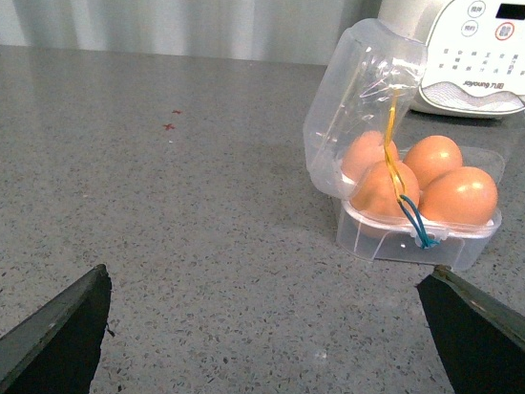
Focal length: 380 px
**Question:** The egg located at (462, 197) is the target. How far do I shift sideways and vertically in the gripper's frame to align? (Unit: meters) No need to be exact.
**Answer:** Move the gripper 0.13 meters right and 0.05 meters down.

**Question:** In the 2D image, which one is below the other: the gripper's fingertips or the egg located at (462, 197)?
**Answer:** The gripper's fingertips appear below the egg located at (462, 197) in the 2D image.

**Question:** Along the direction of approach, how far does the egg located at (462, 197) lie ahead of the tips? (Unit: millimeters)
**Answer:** About 126 millimeters, forward only.

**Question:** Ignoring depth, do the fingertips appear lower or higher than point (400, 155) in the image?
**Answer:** In the image, the fingertips appear lower than point (400, 155).

